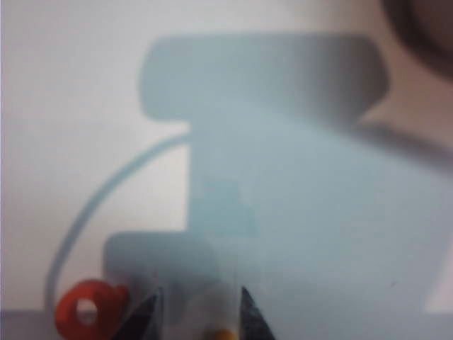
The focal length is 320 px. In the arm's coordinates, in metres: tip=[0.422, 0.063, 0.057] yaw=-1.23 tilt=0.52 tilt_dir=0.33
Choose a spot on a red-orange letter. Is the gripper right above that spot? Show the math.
Red-orange letter: pixel (87, 312)
Going straight down, the gripper lands at: (205, 272)
Gap right in the picture ≈ -0.042 m
Gap up in the picture ≈ -0.015 m
Picture right, in the arm's axes = (cos(yaw), sin(yaw)) = (cos(-1.23), sin(-1.23)) = (0.334, -0.942)
Picture up, in the arm's axes = (-sin(yaw), cos(yaw)) = (0.942, 0.334)
Move = gap right × picture right + gap up × picture up = -0.042 × (0.334, -0.942) + (-0.015) × (0.942, 0.334) = (-0.028, 0.035) m
Target = tip + move = (0.422, 0.063) + (-0.028, 0.035) = (0.394, 0.098) m
Length of the move = √((-0.028)² + 0.035²) = 0.045 m
Lined up (within 0.02 m)? 0.045 ≥ 0.02, so no
